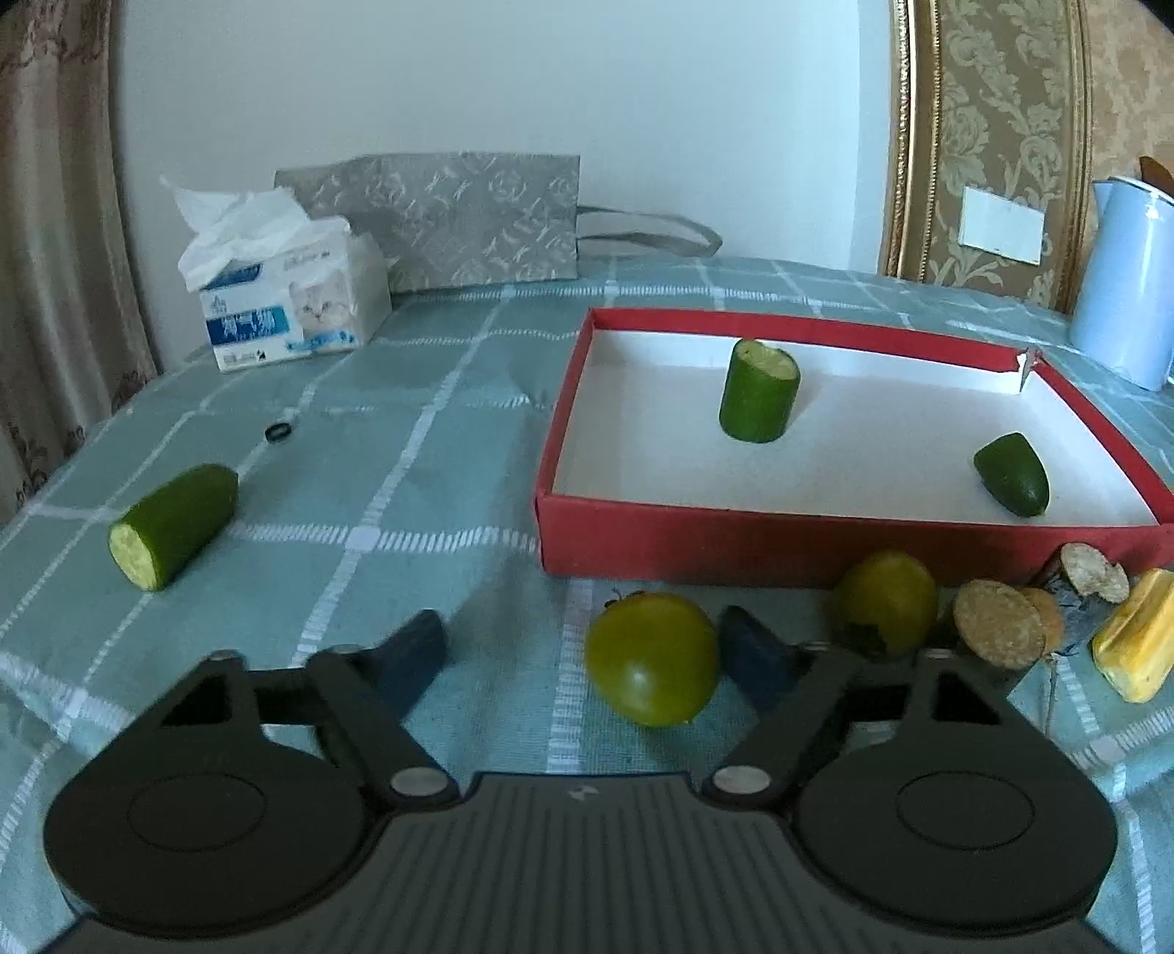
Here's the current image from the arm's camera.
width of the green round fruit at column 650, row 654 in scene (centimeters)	3.4
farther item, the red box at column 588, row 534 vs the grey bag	grey bag
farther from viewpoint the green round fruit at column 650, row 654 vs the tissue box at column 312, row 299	tissue box
